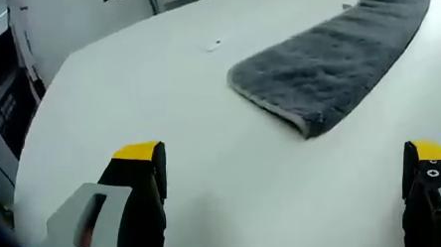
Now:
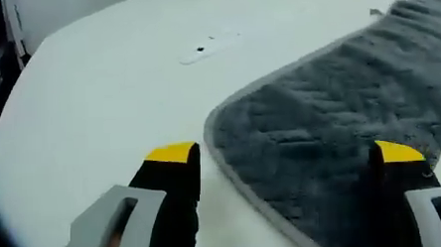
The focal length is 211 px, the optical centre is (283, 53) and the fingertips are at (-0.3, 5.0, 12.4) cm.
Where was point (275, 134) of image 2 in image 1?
[269, 70]
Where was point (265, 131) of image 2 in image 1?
[263, 70]
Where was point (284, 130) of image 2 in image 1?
[275, 68]
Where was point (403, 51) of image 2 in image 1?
[362, 26]
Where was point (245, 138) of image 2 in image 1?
[252, 74]
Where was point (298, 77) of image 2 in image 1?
[284, 46]
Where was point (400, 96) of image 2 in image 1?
[351, 49]
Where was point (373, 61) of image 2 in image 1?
[336, 33]
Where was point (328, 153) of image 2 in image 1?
[300, 75]
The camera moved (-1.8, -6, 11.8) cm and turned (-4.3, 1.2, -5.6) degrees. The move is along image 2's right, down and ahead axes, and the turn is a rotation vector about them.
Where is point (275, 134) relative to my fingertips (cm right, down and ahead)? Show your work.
Same point in image 1: (269, 70)
Lens distortion: small
Corrected for the turn = (269, 70) rotated by (4.3, -1.2, 5.6) degrees = (264, 53)
Parallax in y = 53 - 134 = -81 px
Pixels from centre = 53 - 53 = 0 px
Depth = (focal length · move down - pixels from centre · move ahead) / parallax = (211 · (-6) - 0 · 11.8) / (-81) = (-1266 - 0) / (-81) = -1266 / (-81) = 15.6 cm
Right of the camera ≈ -0.6 cm
Down from the camera ≈ 6.4 cm
From the fingertips = (right, down, depth) - fingertips = (-0.6, 6.4, 15.6) - (-0.3, 5.0, 12.4) = (-0.3, 1.4, 3.2) cm
Between the fingers? no
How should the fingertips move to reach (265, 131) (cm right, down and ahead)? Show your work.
Same point in image 1: (263, 70)
Lens distortion: small
Corrected for the turn = (263, 70) rotated by (4.3, -1.2, 5.6) degrees = (258, 52)
Parallax in y = 52 - 131 = -79 px
Pixels from centre = 52 - 53 = -1 px
Depth = (focal length · move down - pixels from centre · move ahead) / parallax = (211 · (-6) - (-1) · 11.8) / (-79) = (-1266 - (-11.8)) / (-79) = -1254.2 / (-79) = 15.9 cm
Right of the camera ≈ -1.4 cm
Down from the camera ≈ 6.2 cm
From the fingertips = (right, down, depth) - fingertips = (-1.4, 6.2, 15.9) - (-0.3, 5.0, 12.4) = (-1.1, 1.2, 3.5) cm
Between the fingers? no
